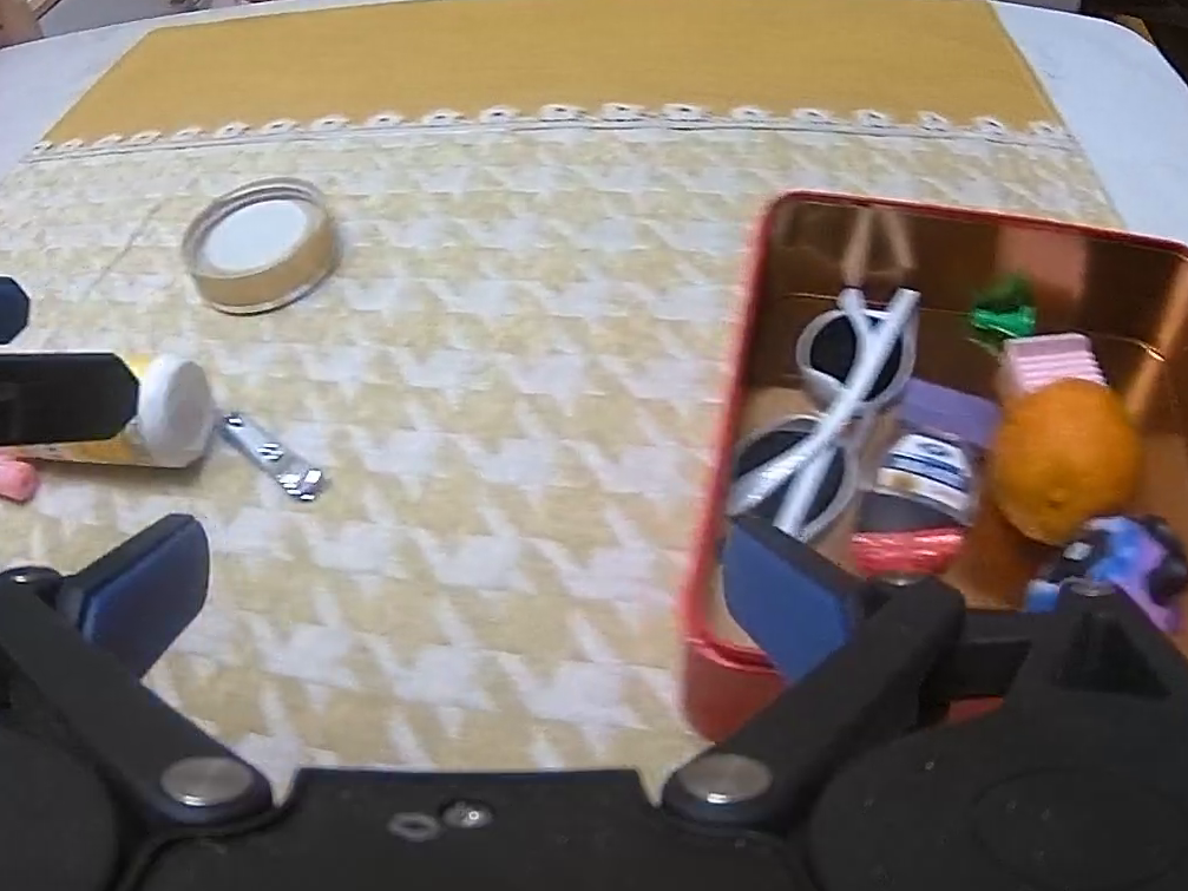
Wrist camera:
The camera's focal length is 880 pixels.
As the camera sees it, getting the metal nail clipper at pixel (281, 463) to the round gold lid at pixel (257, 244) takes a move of 2.8 cm to the left, 9.2 cm up and 7.8 cm forward.
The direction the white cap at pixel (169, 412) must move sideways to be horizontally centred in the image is right.
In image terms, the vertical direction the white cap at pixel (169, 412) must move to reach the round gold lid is up.
